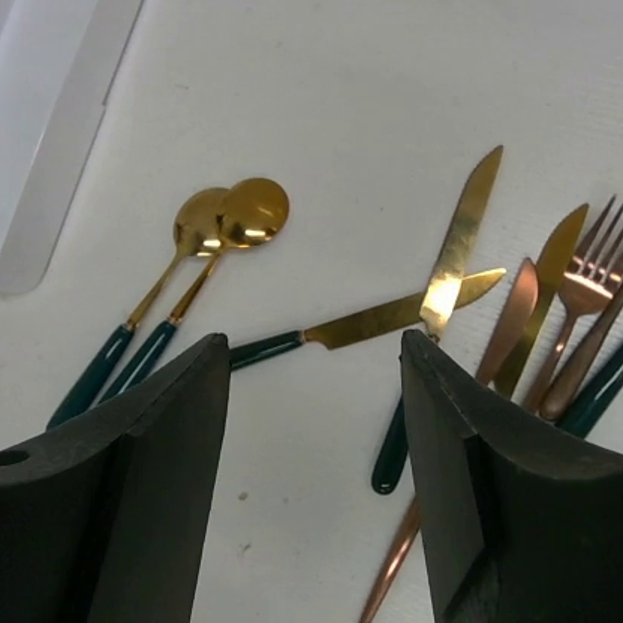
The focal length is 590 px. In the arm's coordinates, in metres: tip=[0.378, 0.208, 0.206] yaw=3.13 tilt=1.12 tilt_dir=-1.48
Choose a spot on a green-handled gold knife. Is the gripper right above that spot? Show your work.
Green-handled gold knife: at (397, 315)
Where the gripper would land: (400, 378)
Offset right in the image ≈ 0.000 m
Offset up in the image ≈ 0.033 m
Image right, in the arm's axes = (cos(yaw), sin(yaw)) = (cos(3.13), sin(3.13)) = (-1.000, 0.012)
Image up, in the arm's axes = (-sin(yaw), cos(yaw)) = (-0.012, -1.000)
Move = offset right × image right + offset up × image up = 0.000 × (-1.000, 0.012) + 0.033 × (-0.012, -1.000) = (0.000, -0.033) m
New position = tip + move = (0.378, 0.208) + (0.000, -0.033) = (0.378, 0.175) m
Distance to move = √(0.000² + (-0.033)²) = 0.033 m
Lined up (within 0.02 m)? 0.033 ≥ 0.02, so no
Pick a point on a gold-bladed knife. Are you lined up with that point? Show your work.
Gold-bladed knife: at (557, 252)
Where the gripper would land: (400, 378)
Offset right in the image ≈ 0.086 m
Offset up in the image ≈ 0.062 m
Image right, in the arm's axes = (cos(yaw), sin(yaw)) = (cos(3.13), sin(3.13)) = (-1.000, 0.012)
Image up, in the arm's axes = (-sin(yaw), cos(yaw)) = (-0.012, -1.000)
Move = offset right × image right + offset up × image up = 0.086 × (-1.000, 0.012) + 0.062 × (-0.012, -1.000) = (-0.087, -0.061) m
New position = tip + move = (0.378, 0.208) + (-0.087, -0.061) = (0.291, 0.147) m
Distance to move = √((-0.087)² + (-0.061)²) = 0.106 m
Lined up (within 0.02 m)? 0.106 ≥ 0.02, so no
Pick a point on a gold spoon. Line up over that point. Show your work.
Gold spoon: at (198, 219)
Where the gripper would land: (400, 378)
Offset right in the image ≈ -0.117 m
Offset up in the image ≈ 0.097 m
Image right, in the arm's axes = (cos(yaw), sin(yaw)) = (cos(3.13), sin(3.13)) = (-1.000, 0.012)
Image up, in the arm's axes = (-sin(yaw), cos(yaw)) = (-0.012, -1.000)
Move = offset right × image right + offset up × image up = -0.117 × (-1.000, 0.012) + 0.097 × (-0.012, -1.000) = (0.116, -0.098) m
New position = tip + move = (0.378, 0.208) + (0.116, -0.098) = (0.494, 0.110) m
Distance to move = √(0.116² + (-0.098)²) = 0.152 m
Already lined up (within 0.02 m)? 0.152 ≥ 0.02, so no
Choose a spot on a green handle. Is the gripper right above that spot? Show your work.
Green handle: at (87, 387)
Where the gripper would land: (400, 378)
Offset right in the image ≈ -0.186 m
Offset up in the image ≈ -0.001 m
Image right, in the arm's axes = (cos(yaw), sin(yaw)) = (cos(3.13), sin(3.13)) = (-1.000, 0.012)
Image up, in the arm's axes = (-sin(yaw), cos(yaw)) = (-0.012, -1.000)
Move = offset right × image right + offset up × image up = -0.186 × (-1.000, 0.012) + (-0.001) × (-0.012, -1.000) = (0.186, -0.001) m
New position = tip + move = (0.378, 0.208) + (0.186, -0.001) = (0.564, 0.207) m
Distance to move = √(0.186² + (-0.001)²) = 0.186 m
Lined up (within 0.02 m)? 0.186 ≥ 0.02, so no
